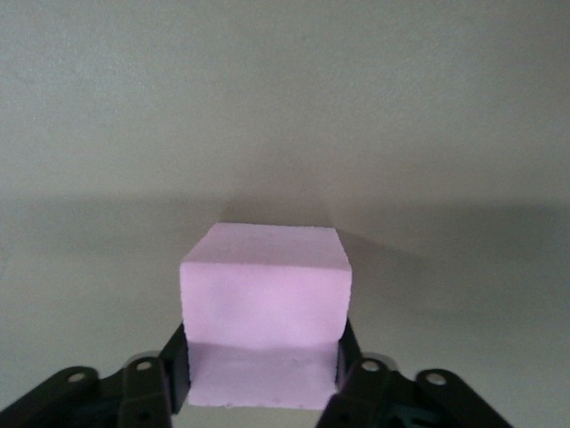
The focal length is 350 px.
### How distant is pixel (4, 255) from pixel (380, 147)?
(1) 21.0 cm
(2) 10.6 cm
(1) 21.0 cm

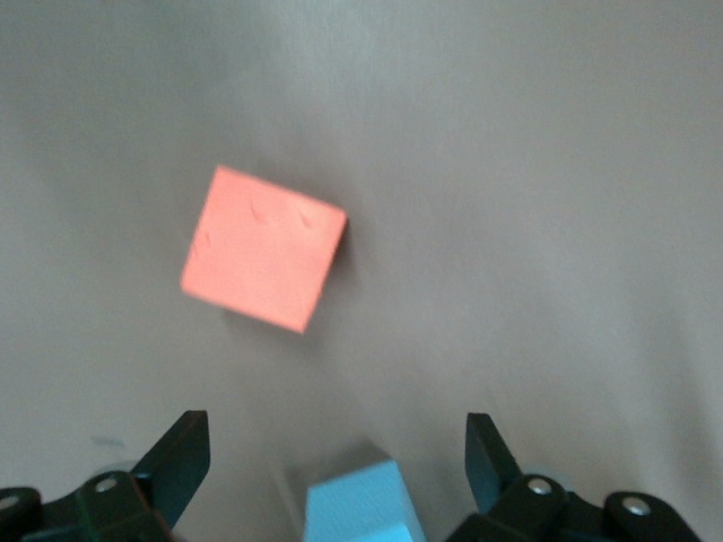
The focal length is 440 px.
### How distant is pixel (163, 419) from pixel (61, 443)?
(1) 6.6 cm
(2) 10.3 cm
(1) 6.6 cm

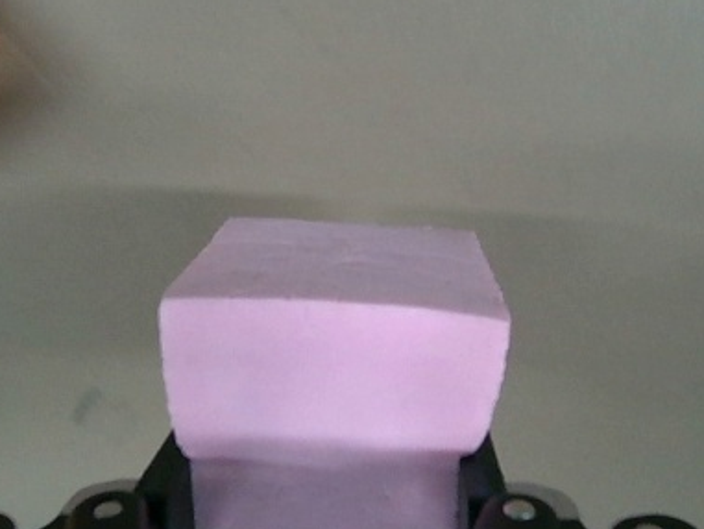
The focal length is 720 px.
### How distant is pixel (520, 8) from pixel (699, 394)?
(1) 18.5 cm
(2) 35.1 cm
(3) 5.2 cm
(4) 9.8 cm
(1) 18.5 cm

